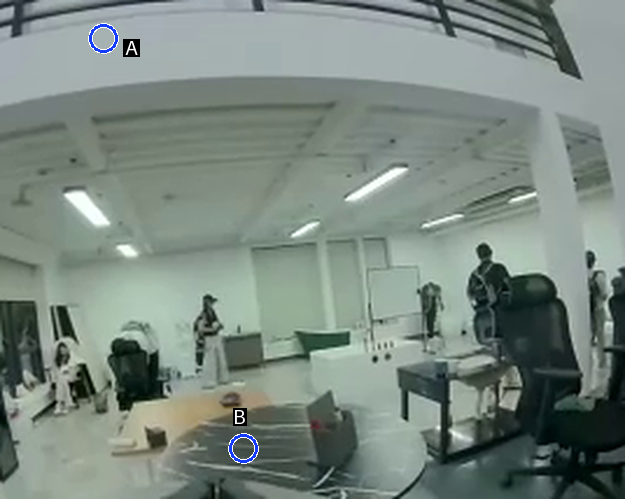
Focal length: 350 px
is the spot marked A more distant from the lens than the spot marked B yes
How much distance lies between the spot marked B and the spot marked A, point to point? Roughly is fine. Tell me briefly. approx 2.3 metres
